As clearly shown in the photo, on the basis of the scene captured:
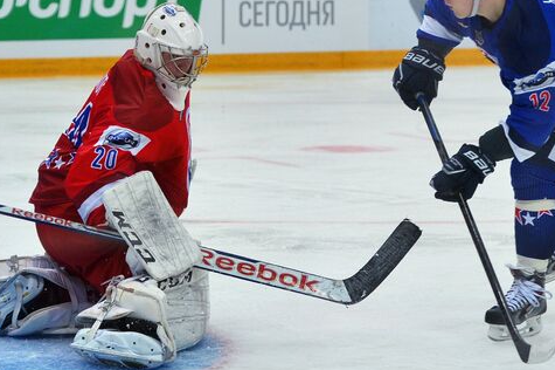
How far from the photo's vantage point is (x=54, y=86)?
856 inches

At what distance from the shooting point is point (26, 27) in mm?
22707

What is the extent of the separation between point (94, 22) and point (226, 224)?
39.4 feet

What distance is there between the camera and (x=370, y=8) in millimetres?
24818

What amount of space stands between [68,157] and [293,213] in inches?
151

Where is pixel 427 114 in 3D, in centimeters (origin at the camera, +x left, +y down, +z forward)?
(-40, -19, 818)

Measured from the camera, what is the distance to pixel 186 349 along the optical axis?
7476mm

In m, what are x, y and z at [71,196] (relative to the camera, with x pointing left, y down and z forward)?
(0.50, 0.03, 7.46)

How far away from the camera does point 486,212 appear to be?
11.9m

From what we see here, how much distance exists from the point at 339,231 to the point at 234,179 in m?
2.60

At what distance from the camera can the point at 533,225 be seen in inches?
309

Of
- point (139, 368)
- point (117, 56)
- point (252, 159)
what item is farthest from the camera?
point (117, 56)

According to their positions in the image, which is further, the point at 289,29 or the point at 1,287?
the point at 289,29

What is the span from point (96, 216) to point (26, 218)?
0.18 meters

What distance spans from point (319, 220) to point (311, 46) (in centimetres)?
1318

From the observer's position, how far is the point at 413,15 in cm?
2505

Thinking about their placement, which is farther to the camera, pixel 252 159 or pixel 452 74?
pixel 452 74

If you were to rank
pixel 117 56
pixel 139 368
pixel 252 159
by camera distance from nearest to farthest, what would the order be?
pixel 139 368 < pixel 252 159 < pixel 117 56

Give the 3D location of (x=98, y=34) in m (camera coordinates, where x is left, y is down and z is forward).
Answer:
(1.35, -1.14, 23.10)

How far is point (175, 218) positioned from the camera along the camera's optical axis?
7.30 meters

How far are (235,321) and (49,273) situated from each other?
58 centimetres

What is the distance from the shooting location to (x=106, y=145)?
736 cm
